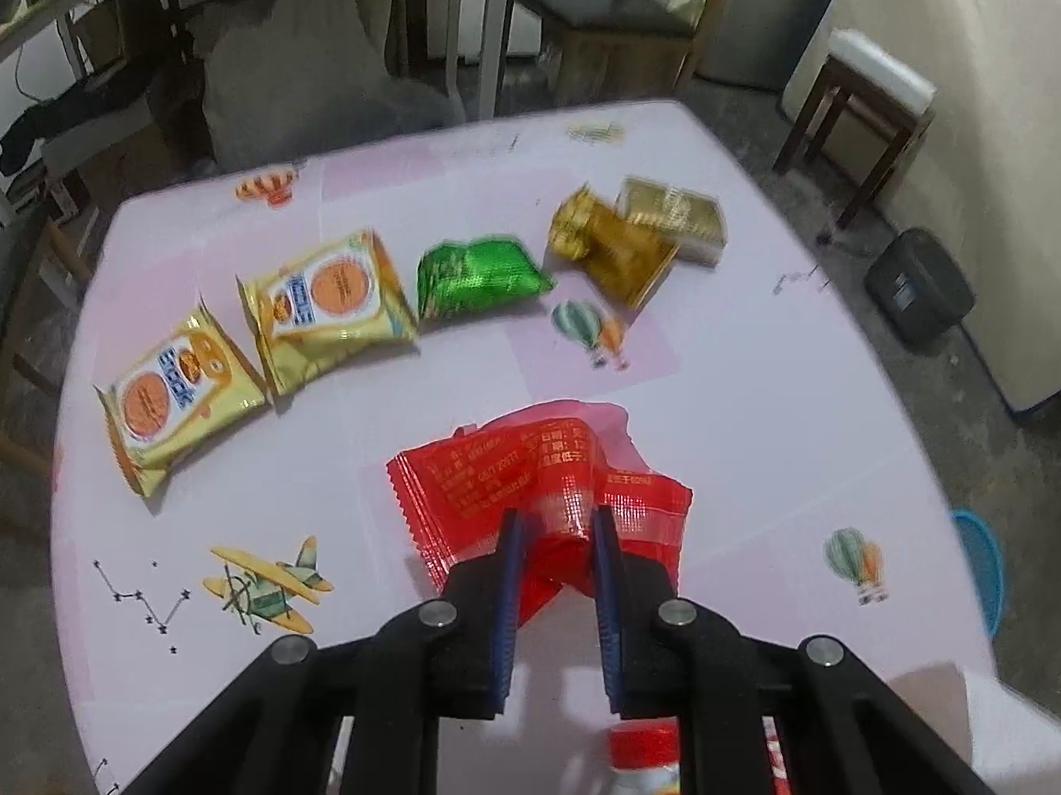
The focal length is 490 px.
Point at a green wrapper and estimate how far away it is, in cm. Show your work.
Location: (479, 279)
Endpoints: (416, 289), (535, 262)
Size in the image = sqrt((535 - 416)^2 + (289 - 262)^2) = 122 px
Actual size ≈ 7.1 cm
Distance from the camera = focal length * actual size / size in the image = 490 * 7.1 / 122 = 28.5 cm
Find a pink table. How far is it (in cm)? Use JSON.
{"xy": [754, 408], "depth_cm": 28.0}
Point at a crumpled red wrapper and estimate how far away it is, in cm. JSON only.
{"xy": [494, 479], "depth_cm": 13.6}
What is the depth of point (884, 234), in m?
1.26
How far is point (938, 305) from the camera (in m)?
0.90
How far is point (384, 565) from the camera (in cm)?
20.8
